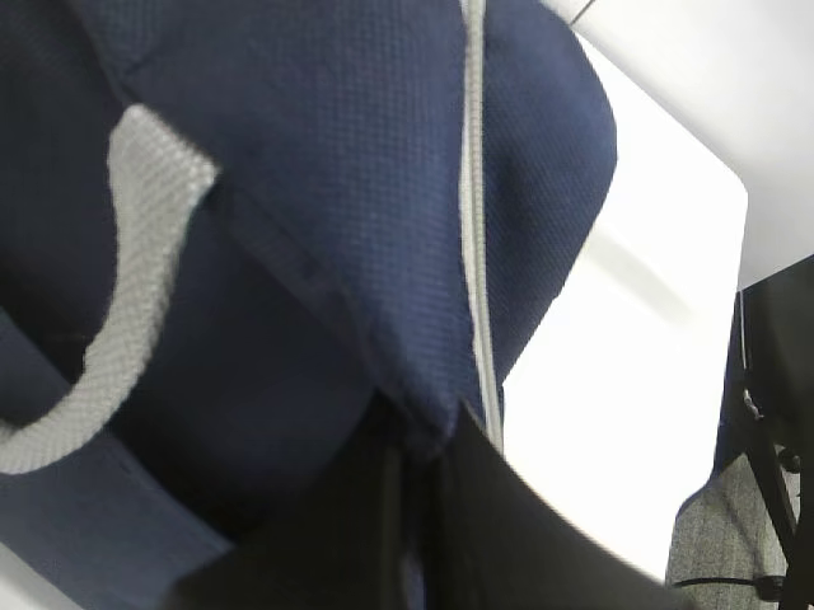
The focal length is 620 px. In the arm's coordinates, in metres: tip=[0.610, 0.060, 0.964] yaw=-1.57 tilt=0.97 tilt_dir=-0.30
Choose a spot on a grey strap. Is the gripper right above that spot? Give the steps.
Grey strap: pixel (162, 168)
Where the gripper would land: (236, 566)
Offset right in the picture ≈ -0.055 m
Offset up in the picture ≈ 0.033 m
Picture right, in the arm's axes = (cos(yaw), sin(yaw)) = (cos(-1.57), sin(-1.57)) = (0.001, -1.000)
Picture up, in the arm's axes = (-sin(yaw), cos(yaw)) = (1.000, 0.001)
Move = offset right * picture right + offset up * picture up = -0.055 * (0.001, -1.000) + 0.033 * (1.000, 0.001) = (0.033, 0.055) m
Goal = tip + move = (0.610, 0.060) + (0.033, 0.055) = (0.643, 0.115) m
Distance to move = sqrt(0.033^2 + 0.055^2) = 0.064 m
Lined up (within 0.02 m)? 0.064 >= 0.02, so no
